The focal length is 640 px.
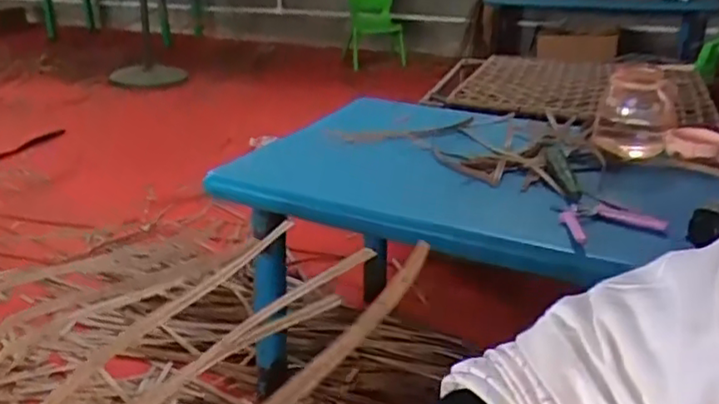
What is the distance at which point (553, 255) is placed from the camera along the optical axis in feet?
2.550

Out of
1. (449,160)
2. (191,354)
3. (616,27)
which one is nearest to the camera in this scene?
(449,160)

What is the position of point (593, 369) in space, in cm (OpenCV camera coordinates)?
(11.0, 7.9, 30.1)

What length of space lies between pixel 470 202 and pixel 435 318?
1.939ft

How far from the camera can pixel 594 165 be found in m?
0.952

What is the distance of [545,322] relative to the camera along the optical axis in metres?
0.341

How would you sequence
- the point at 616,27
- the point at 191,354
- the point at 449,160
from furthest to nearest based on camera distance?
the point at 616,27 > the point at 191,354 > the point at 449,160

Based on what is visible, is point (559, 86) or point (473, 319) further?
point (473, 319)

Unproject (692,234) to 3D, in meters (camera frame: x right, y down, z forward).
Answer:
(0.393, 0.039, 0.752)

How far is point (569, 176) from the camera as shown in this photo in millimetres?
893

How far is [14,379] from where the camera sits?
1320mm

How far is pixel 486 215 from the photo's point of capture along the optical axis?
852mm

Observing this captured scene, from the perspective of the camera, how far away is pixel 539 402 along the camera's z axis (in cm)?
30.2

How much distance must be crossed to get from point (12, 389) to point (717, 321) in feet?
4.582

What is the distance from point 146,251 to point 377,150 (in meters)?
0.968

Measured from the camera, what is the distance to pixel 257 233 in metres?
1.048

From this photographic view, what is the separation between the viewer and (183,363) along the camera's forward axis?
1.359m

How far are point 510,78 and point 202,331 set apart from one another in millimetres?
855

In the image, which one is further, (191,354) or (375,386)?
(191,354)

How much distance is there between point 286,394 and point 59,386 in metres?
1.188

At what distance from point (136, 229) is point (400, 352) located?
101.1 cm

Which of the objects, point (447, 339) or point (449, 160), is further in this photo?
point (447, 339)

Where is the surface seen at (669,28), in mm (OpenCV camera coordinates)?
(853, -477, 1756)
